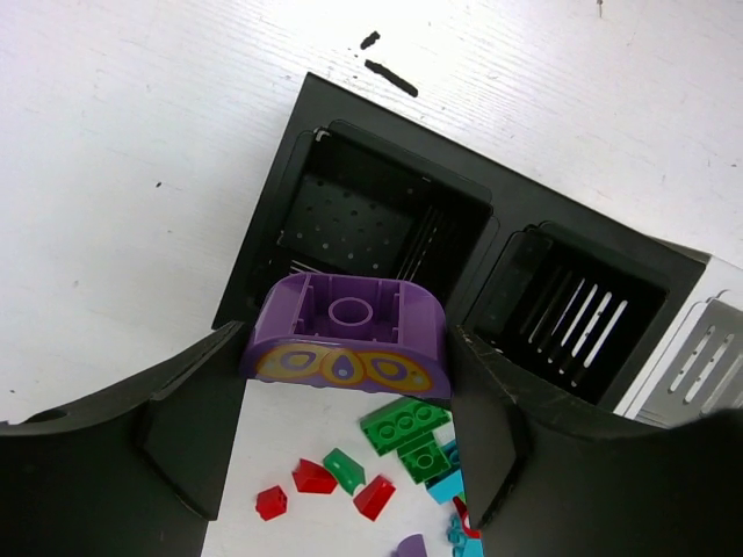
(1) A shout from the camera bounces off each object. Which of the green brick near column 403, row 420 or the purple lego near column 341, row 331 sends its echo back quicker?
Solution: the purple lego
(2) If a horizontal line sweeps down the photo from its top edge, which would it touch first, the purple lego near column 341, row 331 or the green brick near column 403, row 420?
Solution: the purple lego
